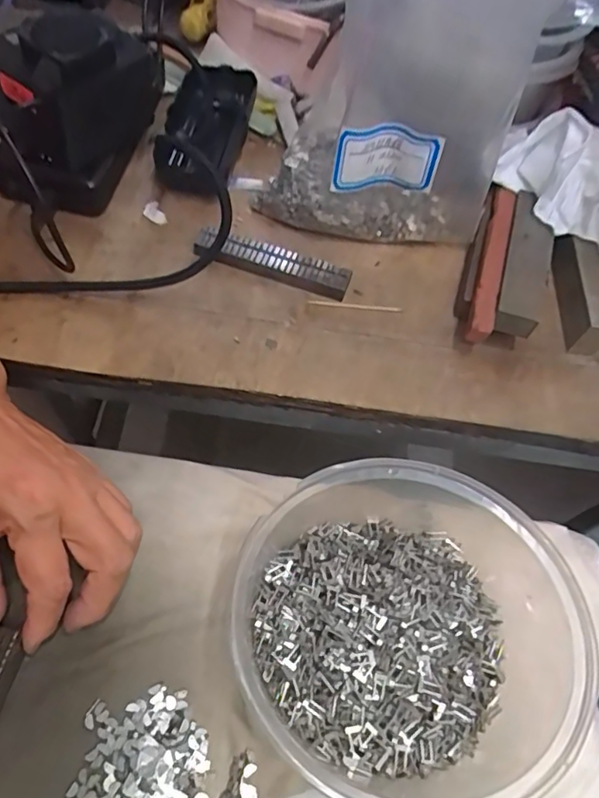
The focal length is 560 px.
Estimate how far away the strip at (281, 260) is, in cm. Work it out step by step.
Endpoints: (196, 238), (348, 288)
Actual size ≈ 9.9 cm
Size in pixels = √((348 − 196)² + (288 − 238)²) = 160 px
Distance from the camera = focal length × actual size / size in pixels = 560 × 9.9 / 160 = 34.6 cm
